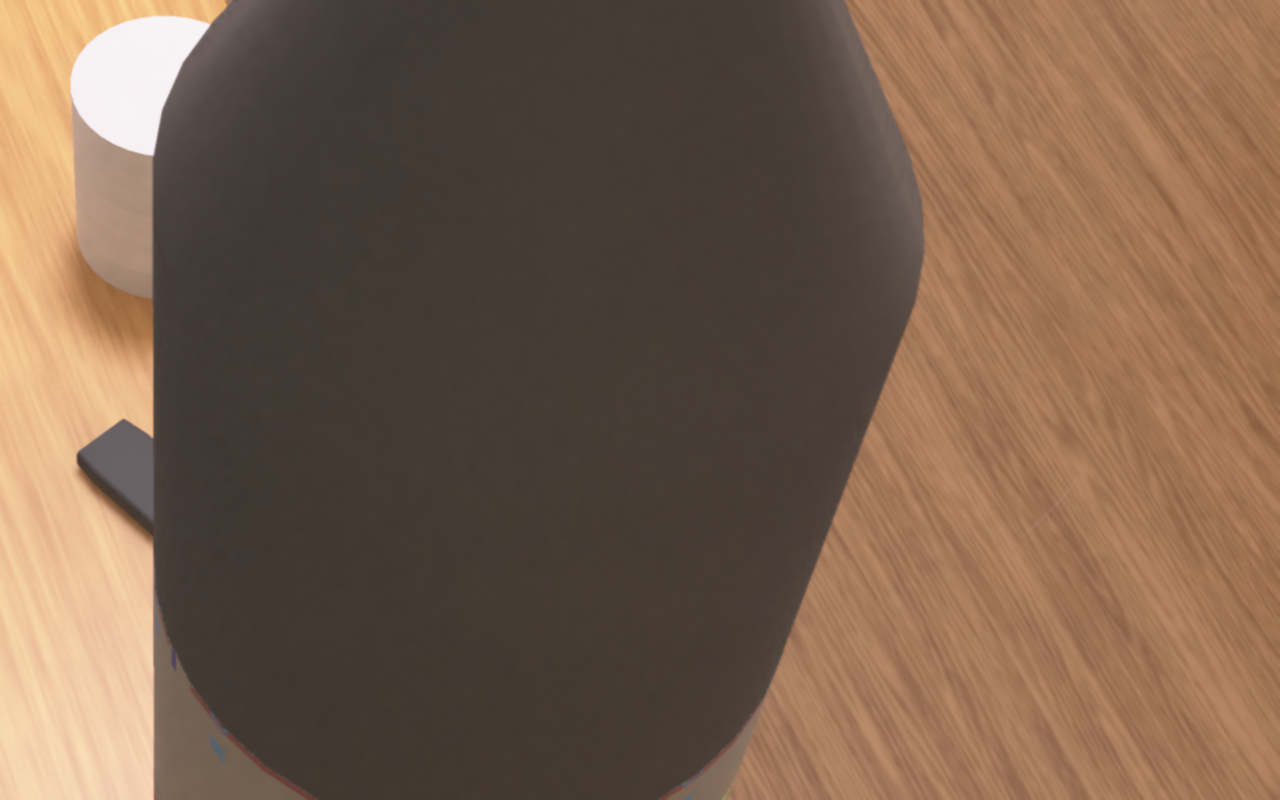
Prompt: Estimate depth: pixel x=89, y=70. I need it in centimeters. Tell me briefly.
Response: Approximately 54 cm.

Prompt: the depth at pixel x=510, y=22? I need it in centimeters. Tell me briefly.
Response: Maybe 24 cm.

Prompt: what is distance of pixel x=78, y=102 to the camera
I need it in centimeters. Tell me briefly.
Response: I'd estimate 53 cm.

